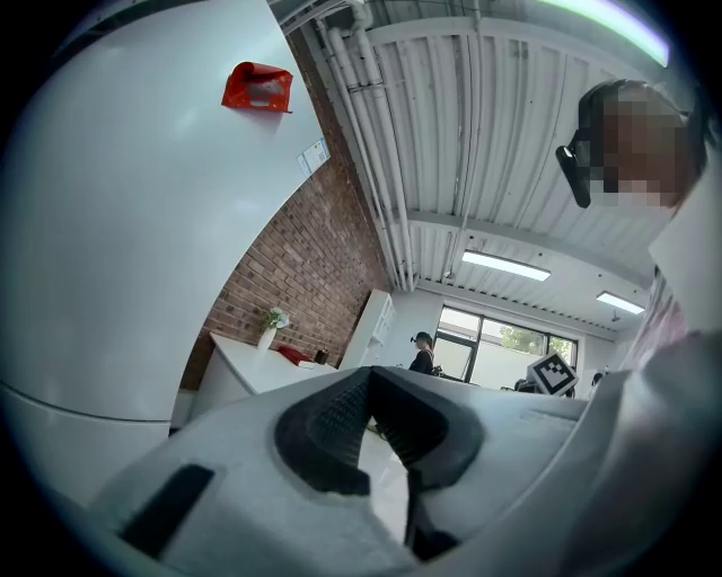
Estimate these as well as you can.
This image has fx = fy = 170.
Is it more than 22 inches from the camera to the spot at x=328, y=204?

Yes.

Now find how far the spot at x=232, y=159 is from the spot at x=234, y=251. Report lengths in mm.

Approximately 189 millimeters.

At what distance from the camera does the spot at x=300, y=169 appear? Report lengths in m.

Approximately 0.396 meters.

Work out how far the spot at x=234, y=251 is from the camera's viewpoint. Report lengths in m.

Approximately 0.310 meters.

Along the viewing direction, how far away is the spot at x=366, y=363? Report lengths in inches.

Approximately 96.3 inches.

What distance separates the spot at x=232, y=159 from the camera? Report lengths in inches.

Approximately 9.3 inches.

